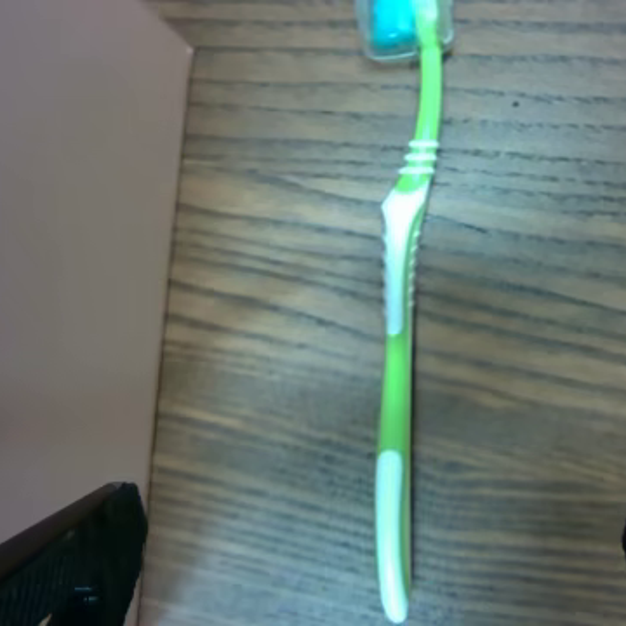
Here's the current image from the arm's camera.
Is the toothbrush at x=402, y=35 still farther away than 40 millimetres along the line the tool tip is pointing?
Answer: yep
